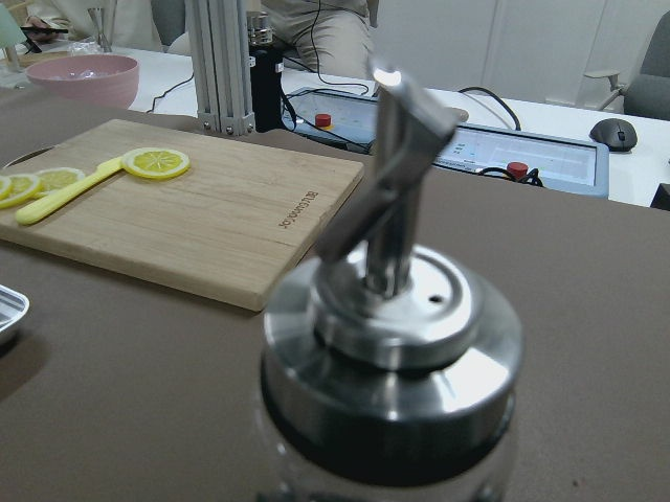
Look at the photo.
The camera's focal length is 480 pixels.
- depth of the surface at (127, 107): 94.5 centimetres
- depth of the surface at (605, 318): 34.4 centimetres
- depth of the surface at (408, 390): 8.0 centimetres
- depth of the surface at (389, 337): 8.1 centimetres
